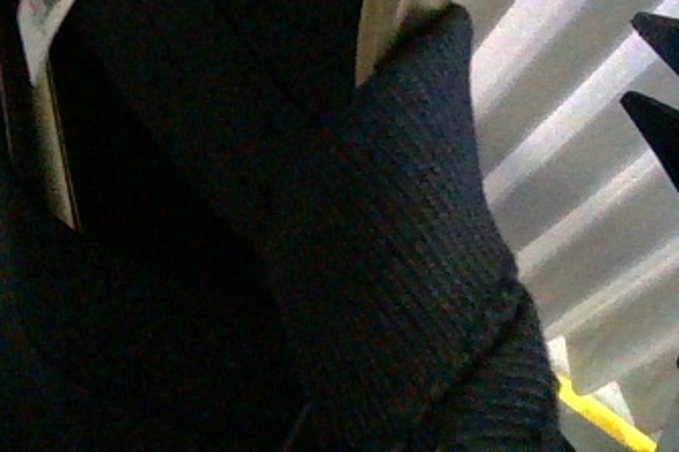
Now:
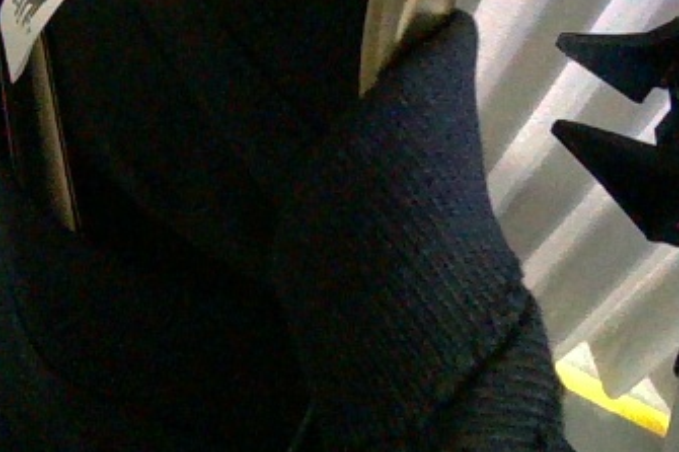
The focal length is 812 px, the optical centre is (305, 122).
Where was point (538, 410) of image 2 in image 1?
on the gripper
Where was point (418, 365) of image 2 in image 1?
on the gripper
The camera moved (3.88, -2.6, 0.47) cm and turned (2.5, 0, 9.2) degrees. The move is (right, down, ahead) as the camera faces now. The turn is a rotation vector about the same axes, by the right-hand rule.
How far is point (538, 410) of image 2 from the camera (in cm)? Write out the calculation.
Match in image 1: it moves with the camera, so can't triangulate
Depth ≈ 6.9 cm
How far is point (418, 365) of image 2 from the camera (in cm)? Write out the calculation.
Match in image 1: it moves with the camera, so can't triangulate
Depth ≈ 7.0 cm
